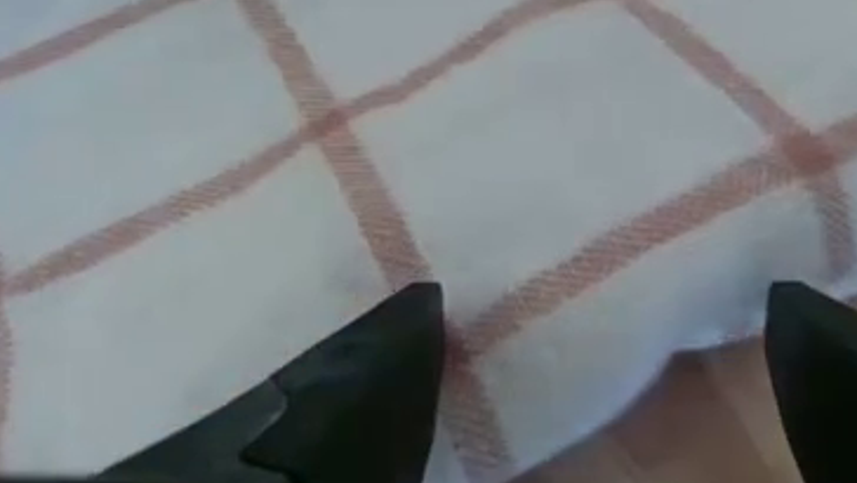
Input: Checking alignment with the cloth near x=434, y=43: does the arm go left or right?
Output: left
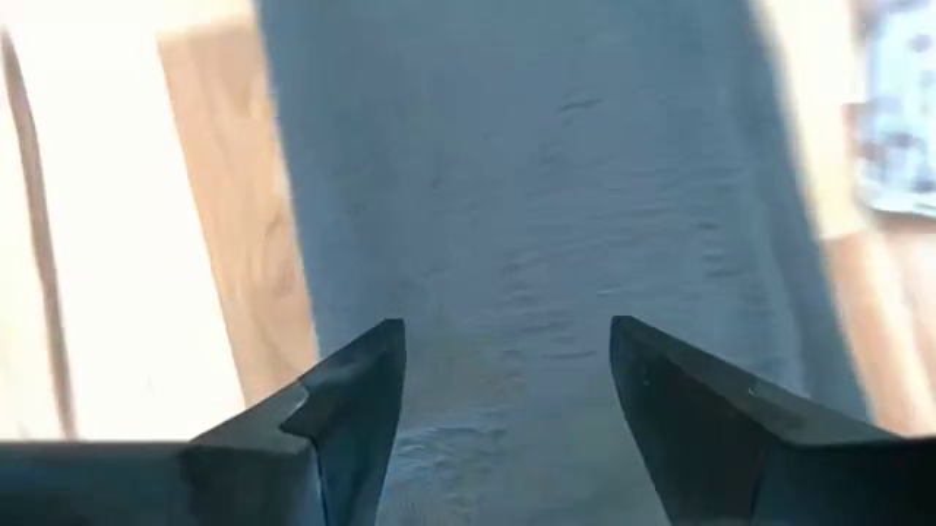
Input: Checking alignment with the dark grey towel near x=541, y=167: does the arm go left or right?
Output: right
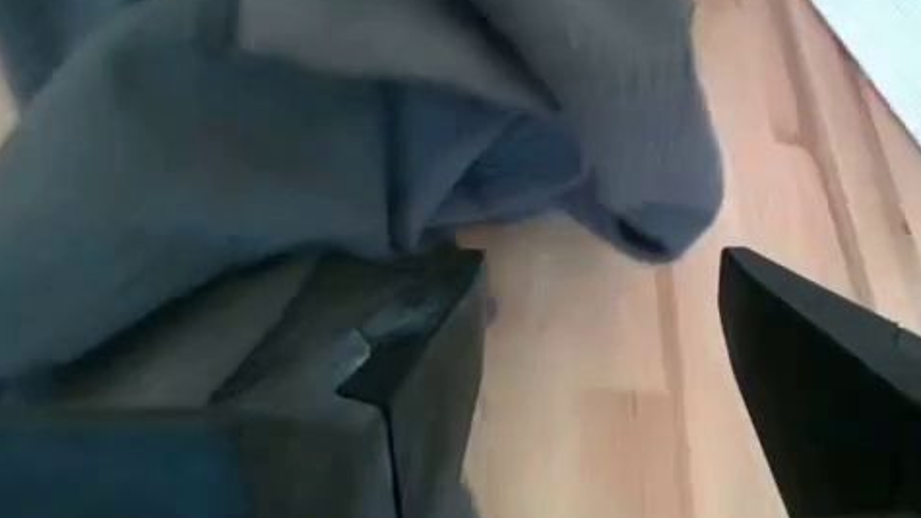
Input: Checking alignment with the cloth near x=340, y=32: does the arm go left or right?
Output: left
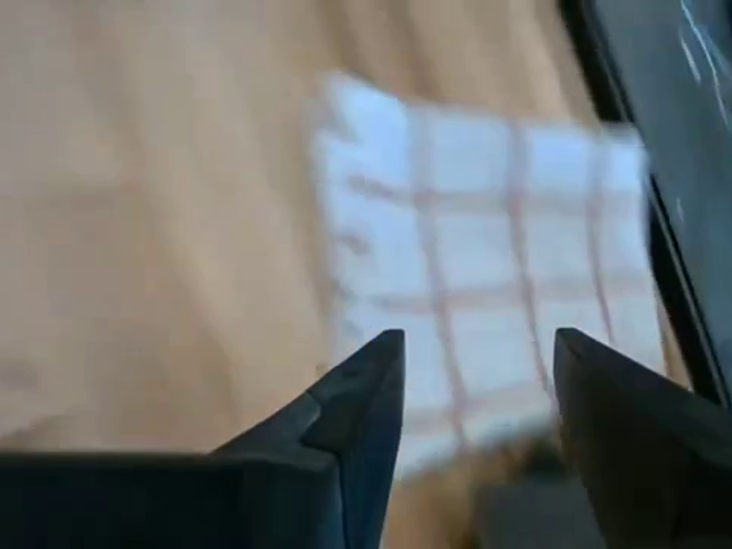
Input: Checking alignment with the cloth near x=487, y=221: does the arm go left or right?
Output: right
